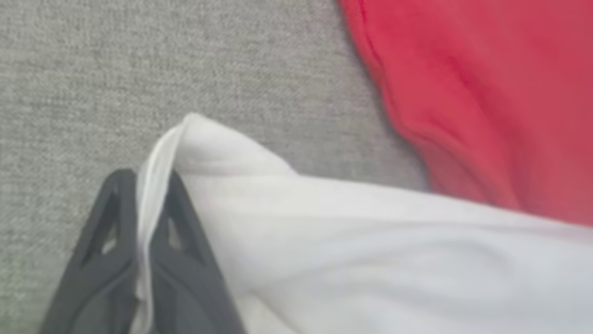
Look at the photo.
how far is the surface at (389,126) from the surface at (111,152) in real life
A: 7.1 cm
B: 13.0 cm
A
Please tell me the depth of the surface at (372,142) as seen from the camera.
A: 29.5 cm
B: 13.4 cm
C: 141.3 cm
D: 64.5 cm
B
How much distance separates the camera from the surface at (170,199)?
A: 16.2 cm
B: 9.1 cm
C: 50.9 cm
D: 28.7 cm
B
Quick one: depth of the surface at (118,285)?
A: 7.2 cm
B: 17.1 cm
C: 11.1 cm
A
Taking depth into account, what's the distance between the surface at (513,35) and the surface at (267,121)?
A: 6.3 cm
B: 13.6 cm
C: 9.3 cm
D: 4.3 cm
C
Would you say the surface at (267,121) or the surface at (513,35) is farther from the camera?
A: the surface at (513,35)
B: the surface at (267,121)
A
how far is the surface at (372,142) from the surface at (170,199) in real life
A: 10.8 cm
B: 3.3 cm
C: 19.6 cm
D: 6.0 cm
D
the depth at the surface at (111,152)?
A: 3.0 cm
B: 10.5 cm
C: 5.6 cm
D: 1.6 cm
B
